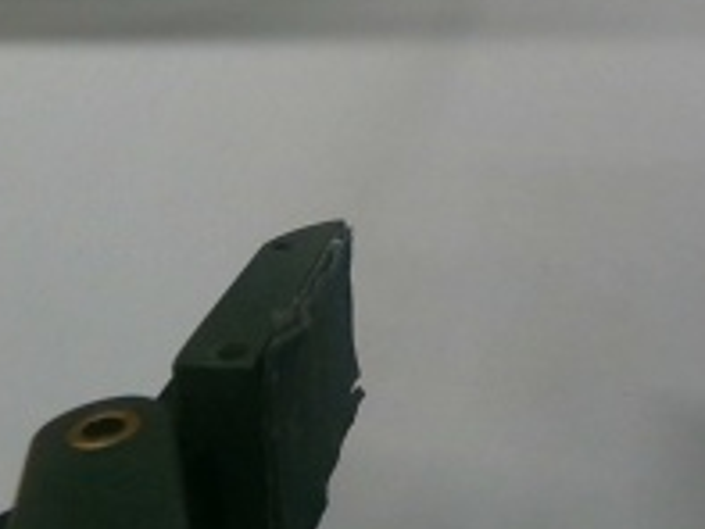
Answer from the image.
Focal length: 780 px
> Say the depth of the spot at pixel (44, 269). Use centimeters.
19.0 centimeters
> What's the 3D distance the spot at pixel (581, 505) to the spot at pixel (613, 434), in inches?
0.5 inches
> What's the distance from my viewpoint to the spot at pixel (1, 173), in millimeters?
217 millimeters
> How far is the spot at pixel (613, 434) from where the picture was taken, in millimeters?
124 millimeters
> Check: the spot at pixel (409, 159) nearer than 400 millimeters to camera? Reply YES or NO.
YES
